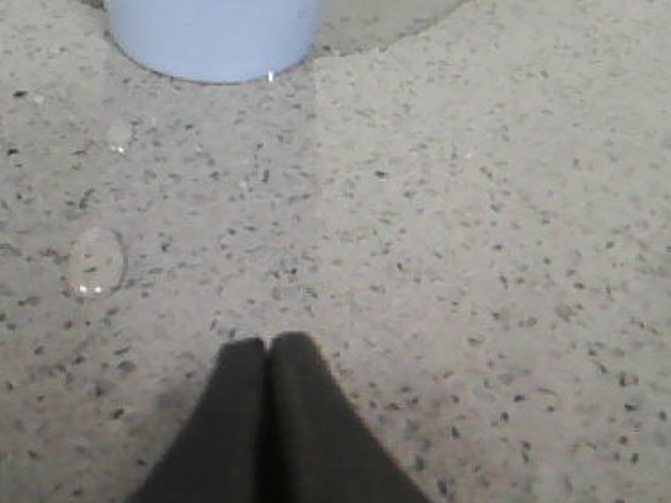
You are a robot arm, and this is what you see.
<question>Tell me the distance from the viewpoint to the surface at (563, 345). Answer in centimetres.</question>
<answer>18.1 cm</answer>
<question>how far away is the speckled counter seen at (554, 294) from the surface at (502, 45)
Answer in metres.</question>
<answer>0.099 m</answer>
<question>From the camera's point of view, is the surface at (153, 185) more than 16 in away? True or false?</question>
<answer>False</answer>
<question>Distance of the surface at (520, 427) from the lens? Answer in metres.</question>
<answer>0.166 m</answer>
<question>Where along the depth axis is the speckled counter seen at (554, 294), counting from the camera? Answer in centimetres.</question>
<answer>19.1 cm</answer>
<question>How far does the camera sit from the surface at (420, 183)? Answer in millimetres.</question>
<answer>210 mm</answer>
